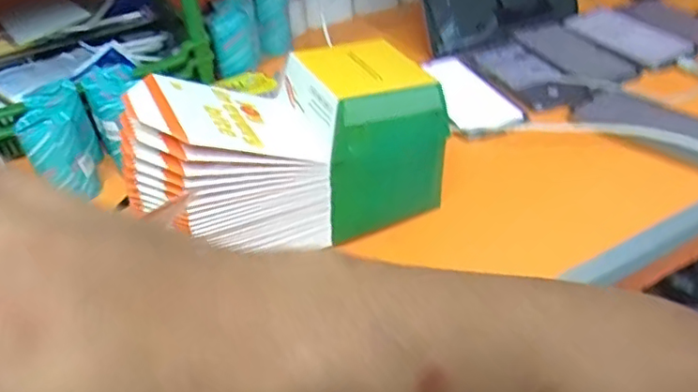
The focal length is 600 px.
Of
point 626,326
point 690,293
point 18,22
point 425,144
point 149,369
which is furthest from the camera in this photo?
point 690,293

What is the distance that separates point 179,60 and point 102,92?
0.110m

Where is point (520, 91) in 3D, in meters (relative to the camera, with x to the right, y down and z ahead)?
(0.194, -0.118, 0.677)

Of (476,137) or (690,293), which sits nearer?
(476,137)

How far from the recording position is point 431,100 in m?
0.457

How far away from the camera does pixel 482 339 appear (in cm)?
21.6

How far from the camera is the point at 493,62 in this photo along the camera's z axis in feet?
2.381

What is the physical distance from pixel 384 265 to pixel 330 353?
52 mm

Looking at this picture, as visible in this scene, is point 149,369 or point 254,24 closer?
point 149,369

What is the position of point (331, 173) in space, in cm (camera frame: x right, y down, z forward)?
(-1.3, -1.7, 45.4)

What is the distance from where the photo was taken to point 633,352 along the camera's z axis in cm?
26.5

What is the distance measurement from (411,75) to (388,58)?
0.093 feet

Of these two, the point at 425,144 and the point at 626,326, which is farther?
the point at 425,144

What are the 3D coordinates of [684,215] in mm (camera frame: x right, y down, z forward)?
(315, 18, 562)

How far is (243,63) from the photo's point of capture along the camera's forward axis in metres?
0.722

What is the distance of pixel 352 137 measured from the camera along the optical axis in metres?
0.440

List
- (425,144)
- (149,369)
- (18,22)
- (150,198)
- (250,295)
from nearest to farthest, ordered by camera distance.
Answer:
(149,369) < (250,295) < (150,198) < (425,144) < (18,22)

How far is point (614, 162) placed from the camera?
0.586m

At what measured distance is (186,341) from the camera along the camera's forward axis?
16.7cm

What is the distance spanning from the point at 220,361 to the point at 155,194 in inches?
10.62

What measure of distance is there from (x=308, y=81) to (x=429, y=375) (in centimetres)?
30.6

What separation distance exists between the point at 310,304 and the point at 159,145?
0.811 feet

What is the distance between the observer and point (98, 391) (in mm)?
157
